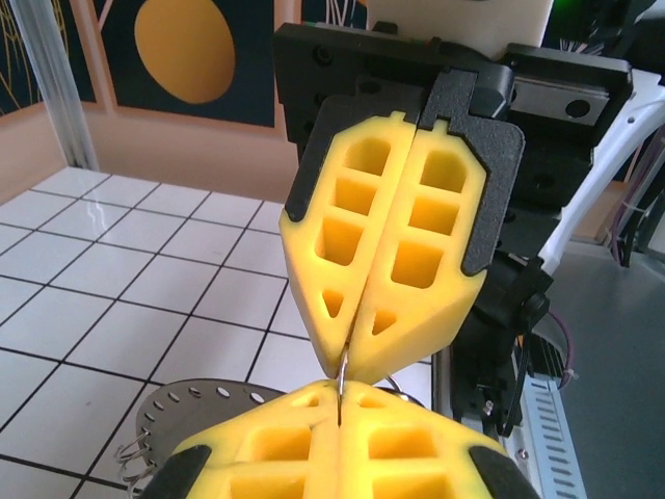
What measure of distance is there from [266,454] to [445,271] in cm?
5.4

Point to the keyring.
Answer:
[342, 370]

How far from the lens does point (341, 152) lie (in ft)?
0.35

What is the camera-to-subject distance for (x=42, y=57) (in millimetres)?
713

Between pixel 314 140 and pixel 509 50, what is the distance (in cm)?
6.1

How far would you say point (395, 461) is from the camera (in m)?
0.06

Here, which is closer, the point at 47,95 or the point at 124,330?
the point at 124,330

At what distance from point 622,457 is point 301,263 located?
47.0cm

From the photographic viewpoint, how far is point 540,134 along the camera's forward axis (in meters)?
0.13

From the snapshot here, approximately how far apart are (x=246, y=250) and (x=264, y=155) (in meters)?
0.23

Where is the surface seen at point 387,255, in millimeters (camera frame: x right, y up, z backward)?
(13, -1, -98)

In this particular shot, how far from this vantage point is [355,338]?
94mm

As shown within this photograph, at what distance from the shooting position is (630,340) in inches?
20.90

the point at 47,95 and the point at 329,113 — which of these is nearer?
the point at 329,113

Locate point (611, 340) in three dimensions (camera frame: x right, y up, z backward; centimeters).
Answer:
(36.5, -11.5, -52.8)

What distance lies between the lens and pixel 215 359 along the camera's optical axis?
0.46 metres

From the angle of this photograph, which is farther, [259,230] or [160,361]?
[259,230]

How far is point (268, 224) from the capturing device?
0.68 m
